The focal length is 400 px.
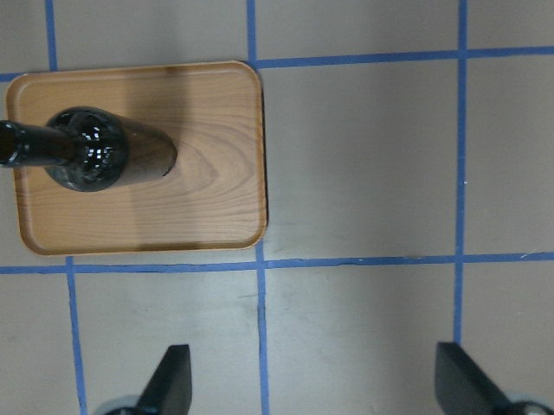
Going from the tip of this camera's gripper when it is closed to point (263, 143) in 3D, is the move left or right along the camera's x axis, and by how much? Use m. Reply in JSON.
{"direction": "left", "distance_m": 0.032}

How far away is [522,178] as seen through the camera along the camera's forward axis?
0.471 meters

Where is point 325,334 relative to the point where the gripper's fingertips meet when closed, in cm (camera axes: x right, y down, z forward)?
(4.5, 10.1, 34.2)

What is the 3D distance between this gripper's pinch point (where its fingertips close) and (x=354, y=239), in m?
0.337

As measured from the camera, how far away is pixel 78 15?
474 mm

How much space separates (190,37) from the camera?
0.471 meters

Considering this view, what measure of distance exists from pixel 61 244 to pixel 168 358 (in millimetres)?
440

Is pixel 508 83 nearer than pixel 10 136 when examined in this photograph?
No

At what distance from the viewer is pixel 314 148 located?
1.568 ft

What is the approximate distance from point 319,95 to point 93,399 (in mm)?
489

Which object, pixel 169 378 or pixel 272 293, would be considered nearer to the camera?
pixel 169 378

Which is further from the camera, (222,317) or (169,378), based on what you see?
(222,317)

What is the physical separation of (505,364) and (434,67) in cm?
37.3

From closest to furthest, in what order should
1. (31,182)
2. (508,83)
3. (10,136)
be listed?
1. (10,136)
2. (508,83)
3. (31,182)

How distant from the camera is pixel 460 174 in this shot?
1.555 feet

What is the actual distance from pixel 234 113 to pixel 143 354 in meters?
0.327

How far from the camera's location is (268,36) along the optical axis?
46.7 centimetres

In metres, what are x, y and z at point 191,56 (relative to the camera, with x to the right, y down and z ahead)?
(-0.105, -0.178, 0.473)

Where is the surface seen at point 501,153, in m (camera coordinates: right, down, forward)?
(0.259, -0.063, 0.469)

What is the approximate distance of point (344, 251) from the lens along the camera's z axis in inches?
19.29

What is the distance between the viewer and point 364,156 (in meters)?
0.477

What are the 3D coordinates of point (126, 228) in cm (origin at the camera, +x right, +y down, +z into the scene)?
(-19.1, 2.7, 49.7)

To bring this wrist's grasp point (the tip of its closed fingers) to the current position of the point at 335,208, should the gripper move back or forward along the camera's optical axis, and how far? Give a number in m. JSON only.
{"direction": "forward", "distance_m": 0.324}

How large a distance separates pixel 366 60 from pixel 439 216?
0.203 meters

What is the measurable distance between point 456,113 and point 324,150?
0.159 m

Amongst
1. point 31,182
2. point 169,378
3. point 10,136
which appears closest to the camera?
point 169,378

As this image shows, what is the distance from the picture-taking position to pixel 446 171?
474mm
